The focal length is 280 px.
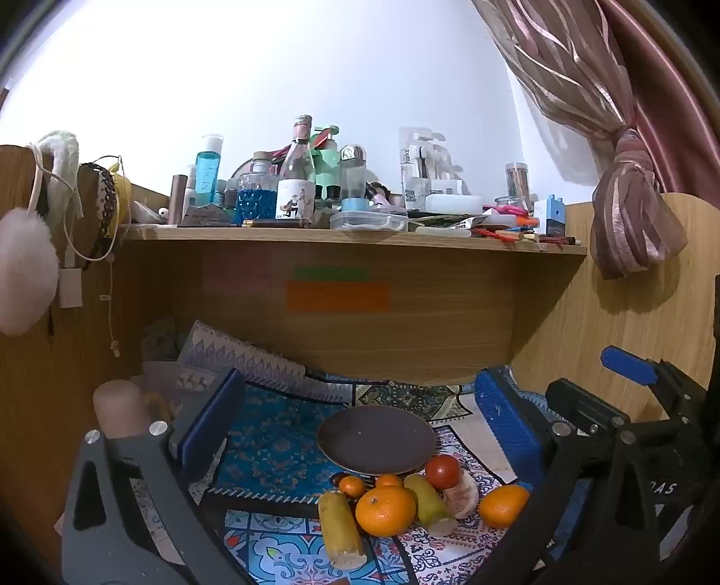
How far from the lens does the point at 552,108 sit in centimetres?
30.8

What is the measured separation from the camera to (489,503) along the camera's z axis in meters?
0.22

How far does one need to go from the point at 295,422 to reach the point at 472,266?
1.560ft

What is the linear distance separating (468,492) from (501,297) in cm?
44.6

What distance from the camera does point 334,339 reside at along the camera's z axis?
547 mm

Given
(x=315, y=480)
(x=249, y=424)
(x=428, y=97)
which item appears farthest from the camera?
(x=428, y=97)

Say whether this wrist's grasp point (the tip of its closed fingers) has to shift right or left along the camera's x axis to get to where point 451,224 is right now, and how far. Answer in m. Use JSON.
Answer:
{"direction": "right", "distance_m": 0.126}

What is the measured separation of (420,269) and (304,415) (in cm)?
36.2

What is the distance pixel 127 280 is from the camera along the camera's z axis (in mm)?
319

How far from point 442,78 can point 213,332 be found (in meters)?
0.73

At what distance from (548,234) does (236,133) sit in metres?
0.65

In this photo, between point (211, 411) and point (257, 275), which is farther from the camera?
point (257, 275)

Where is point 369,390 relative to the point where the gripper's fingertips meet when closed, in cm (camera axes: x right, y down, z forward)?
(2.0, 17.1, 41.5)

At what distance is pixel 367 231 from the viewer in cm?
31.0

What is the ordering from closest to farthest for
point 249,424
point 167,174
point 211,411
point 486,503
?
1. point 211,411
2. point 486,503
3. point 249,424
4. point 167,174

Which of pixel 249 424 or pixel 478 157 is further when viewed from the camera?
pixel 478 157

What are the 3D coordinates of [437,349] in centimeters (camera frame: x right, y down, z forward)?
(17.0, 13.0, 58.0)

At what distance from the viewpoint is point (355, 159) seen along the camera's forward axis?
1.321 feet

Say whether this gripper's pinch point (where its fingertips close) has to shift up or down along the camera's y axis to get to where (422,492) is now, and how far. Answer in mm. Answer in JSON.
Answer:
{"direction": "down", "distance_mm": 203}

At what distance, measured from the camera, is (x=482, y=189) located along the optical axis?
56.3 cm

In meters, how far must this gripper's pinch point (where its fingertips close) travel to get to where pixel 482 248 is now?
0.28

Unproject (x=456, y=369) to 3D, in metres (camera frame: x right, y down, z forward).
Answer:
(0.223, 0.182, 0.593)

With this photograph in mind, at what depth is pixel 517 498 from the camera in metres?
0.21

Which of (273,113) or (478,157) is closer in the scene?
(273,113)

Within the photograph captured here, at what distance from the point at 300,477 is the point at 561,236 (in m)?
0.60

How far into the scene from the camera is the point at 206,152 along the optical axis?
36.0 cm

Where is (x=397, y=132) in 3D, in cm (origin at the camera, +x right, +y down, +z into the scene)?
(8.0, -33.9, 52.2)
